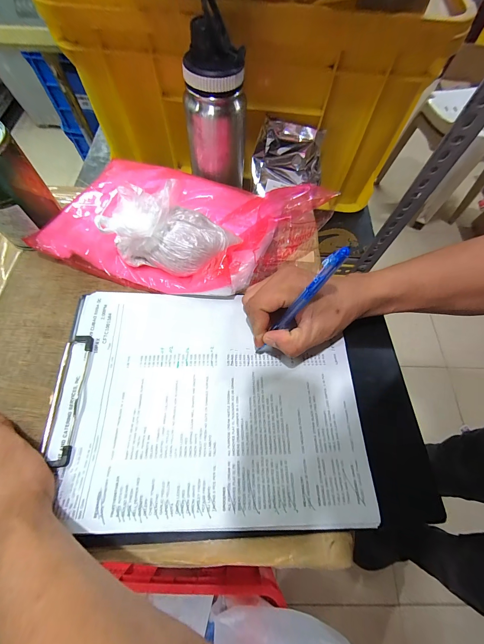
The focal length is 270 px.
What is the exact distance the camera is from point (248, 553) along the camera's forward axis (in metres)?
0.21

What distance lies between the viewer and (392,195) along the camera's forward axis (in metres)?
1.61

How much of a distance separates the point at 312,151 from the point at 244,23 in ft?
0.57

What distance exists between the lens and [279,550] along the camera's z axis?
214mm

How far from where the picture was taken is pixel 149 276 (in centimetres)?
30.6

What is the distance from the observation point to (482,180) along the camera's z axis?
54.51 inches

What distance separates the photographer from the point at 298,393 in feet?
0.87

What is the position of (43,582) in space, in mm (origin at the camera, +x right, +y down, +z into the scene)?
(-103, 135, 139)

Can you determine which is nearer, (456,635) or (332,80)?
(332,80)

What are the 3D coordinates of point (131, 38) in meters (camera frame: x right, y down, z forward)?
(-0.137, -0.354, 0.334)

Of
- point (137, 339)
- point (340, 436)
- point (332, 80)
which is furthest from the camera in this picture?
point (332, 80)

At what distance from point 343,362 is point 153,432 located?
0.20 m

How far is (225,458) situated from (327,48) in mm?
457

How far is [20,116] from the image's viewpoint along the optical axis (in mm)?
1925

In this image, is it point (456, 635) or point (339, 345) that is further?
point (456, 635)

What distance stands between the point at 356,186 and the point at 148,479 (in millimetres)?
564

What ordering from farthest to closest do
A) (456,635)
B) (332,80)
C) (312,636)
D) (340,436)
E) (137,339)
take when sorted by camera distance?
(456,635)
(312,636)
(332,80)
(137,339)
(340,436)

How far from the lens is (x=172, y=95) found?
38.5 cm

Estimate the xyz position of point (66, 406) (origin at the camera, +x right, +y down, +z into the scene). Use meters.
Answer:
(-0.162, 0.078, 0.247)

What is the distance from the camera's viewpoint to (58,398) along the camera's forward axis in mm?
255

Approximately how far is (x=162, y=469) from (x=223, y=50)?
41.2cm

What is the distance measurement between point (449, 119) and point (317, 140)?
4.699 ft

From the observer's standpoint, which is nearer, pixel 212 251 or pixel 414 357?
pixel 212 251
